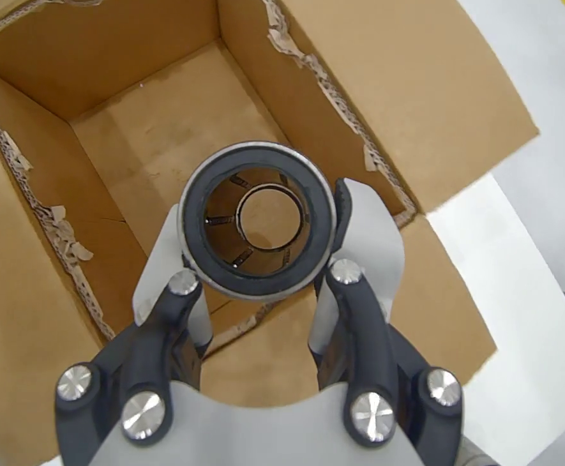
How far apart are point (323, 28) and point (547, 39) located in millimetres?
1613

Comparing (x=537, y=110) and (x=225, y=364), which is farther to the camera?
(x=537, y=110)

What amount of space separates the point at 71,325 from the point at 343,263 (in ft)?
0.639

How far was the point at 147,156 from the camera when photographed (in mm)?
349

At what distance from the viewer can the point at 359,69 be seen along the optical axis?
0.216 metres

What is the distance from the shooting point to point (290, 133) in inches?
13.86

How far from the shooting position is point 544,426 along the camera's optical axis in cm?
39.7

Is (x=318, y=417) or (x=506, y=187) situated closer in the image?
(x=318, y=417)

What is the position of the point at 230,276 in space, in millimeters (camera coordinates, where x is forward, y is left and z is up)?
(96, 17, -14)

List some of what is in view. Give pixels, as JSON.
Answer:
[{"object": "short metal cylinder", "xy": [256, 219]}]

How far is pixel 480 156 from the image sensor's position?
223 mm

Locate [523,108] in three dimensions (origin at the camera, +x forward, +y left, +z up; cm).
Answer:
(22.5, -18.7, 9.6)

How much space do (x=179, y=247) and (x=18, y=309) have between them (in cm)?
17.3

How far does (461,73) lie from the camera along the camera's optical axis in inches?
8.61

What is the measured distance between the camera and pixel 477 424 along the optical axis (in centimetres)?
38.8

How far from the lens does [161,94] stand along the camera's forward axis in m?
0.353

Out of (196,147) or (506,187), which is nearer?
(196,147)

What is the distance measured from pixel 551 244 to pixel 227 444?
1.452 m
